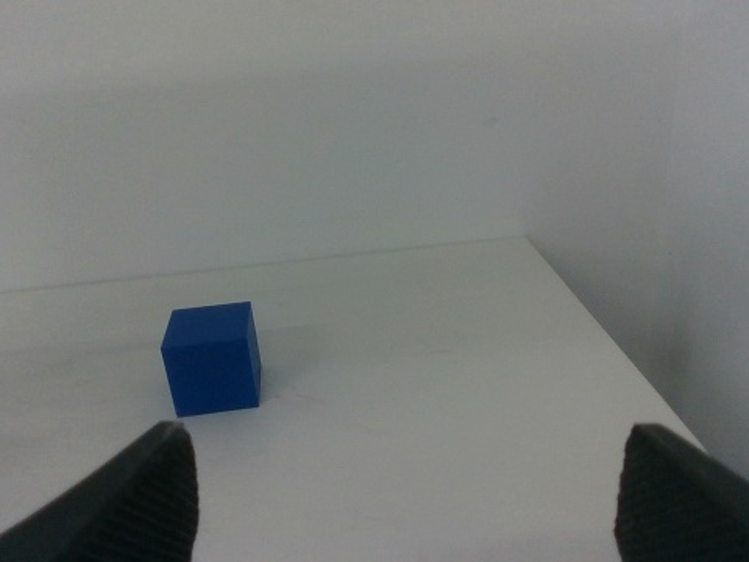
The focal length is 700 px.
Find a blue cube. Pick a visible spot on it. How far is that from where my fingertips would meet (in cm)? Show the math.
Where the fingertips would meet: pixel (406, 475), depth: about 11.9 cm
Blue cube: pixel (212, 358), depth: about 43.2 cm
Ahead = object depth - fingertip depth = 43.2 - 11.9 = 31.3 cm
Right of the fingertips: about -9.9 cm
Down from the fingertips: about 1.3 cm
Distance = sqrt(ahead^2 + right^2 + down^2) = sqrt(31.3^2 + (-9.9)^2 + 1.3^2) = 32.9 cm
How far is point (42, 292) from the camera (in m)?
0.645
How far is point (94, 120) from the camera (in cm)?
59.9
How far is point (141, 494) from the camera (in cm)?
9.4
